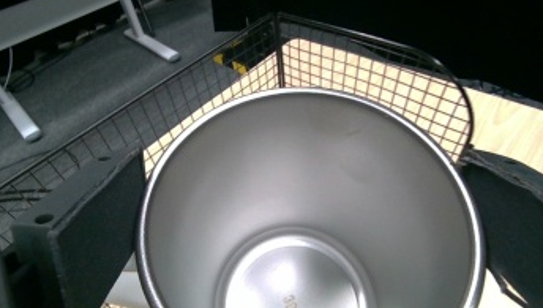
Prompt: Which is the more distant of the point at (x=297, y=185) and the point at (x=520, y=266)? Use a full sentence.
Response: Measured from the camera, the farther of the point at (x=297, y=185) and the point at (x=520, y=266) is the point at (x=297, y=185).

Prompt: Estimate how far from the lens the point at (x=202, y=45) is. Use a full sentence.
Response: Along the camera's viewing axis, the point at (x=202, y=45) is 195.7 cm out.

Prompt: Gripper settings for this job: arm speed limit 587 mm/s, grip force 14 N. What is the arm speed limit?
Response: 587 mm/s

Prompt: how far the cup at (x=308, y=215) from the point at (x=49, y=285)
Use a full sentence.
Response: Measured in 3D, the distance from the cup at (x=308, y=215) to the point at (x=49, y=285) is 7.8 cm.

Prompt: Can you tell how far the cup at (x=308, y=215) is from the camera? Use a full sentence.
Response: Relative to the camera, the cup at (x=308, y=215) sits at a depth of 11.9 cm.

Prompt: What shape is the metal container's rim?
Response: The rim is round.

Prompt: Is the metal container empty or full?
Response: The metal container is empty.

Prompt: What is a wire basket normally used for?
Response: Holding or storing items

